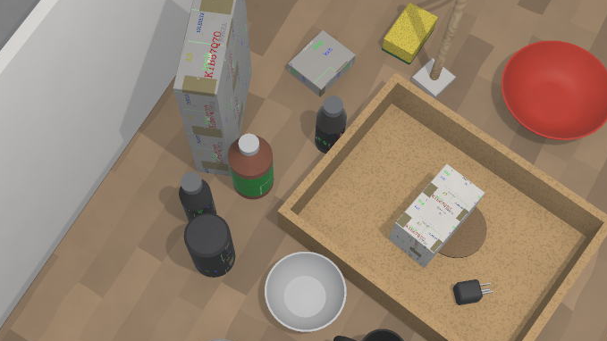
Are the camera and the bowl seen at (305, 291) less than 700 millimetres apart? Yes or no?
No.
What's the depth to the bottle seen at (251, 166)? A rough figure will do.
Around 1124 millimetres.
camera-to-surface at (402, 166) minus camera-to-can seen at (210, 245)? A rough figure will do.
Around 179 millimetres.
what's the gap in depth from the surface at (514, 328) to the surface at (120, 126)
A rough figure will do.
Around 193 millimetres.
Let me know whether the surface at (254, 32) is farther from the camera than 3000 millimetres. Yes or no?
No.
How much distance lies between the bowl seen at (305, 291) and the bottle seen at (251, 166), point to point? A rough figure will do.
Around 211 millimetres.
Q: distance between the surface at (151, 5) and the can seen at (210, 245)? A rough figure will do.
Around 426 millimetres.
The surface at (437, 229) is how far from the camera? A rough figure will do.
Around 1121 millimetres.
